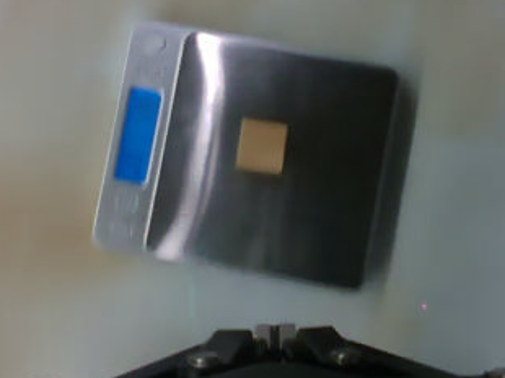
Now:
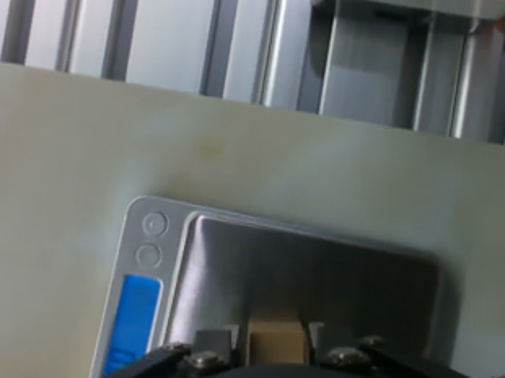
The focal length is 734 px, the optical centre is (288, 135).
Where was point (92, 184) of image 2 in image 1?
[100, 14]
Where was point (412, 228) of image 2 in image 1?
[376, 50]
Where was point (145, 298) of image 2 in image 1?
[149, 107]
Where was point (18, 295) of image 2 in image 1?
[40, 109]
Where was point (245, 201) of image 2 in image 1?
[232, 27]
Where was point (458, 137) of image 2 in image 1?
out of view
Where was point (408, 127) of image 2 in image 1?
out of view
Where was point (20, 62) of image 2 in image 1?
out of view
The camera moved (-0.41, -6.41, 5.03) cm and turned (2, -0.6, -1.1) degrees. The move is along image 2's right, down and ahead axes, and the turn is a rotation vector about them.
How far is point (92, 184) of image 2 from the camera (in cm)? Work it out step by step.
In image 1: (100, 14)
Lens distortion: small
Without the rotation = (100, 14) rotated by (-2, 0.6, 1.1) degrees = (111, 37)
Parallax in y = 37 − 184 = -147 px
Pixels from centre = 37 − 135 = -98 px
Depth = (focal length × move down − pixels from centre × move ahead) ÷ parallax = (734 × (-6.41) − (-98) × 5.03) ÷ (-147) = (-4704.94 − (-492.94)) ÷ (-147) = -4212 ÷ (-147) = 28.7 cm
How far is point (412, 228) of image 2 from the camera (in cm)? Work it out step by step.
In image 1: (376, 50)
Lens distortion: small
Without the rotation = (376, 50) rotated by (-2, 0.6, 1.1) degrees = (385, 78)
Parallax in y = 78 − 228 = -150 px
Pixels from centre = 78 − 135 = -57 px
Depth = (focal length × move down − pixels from centre × move ahead) ÷ parallax = (734 × (-6.41) − (-57) × 5.03) ÷ (-150) = (-4704.94 − (-286.71)) ÷ (-150) = -4418.23 ÷ (-150) = 29.5 cm
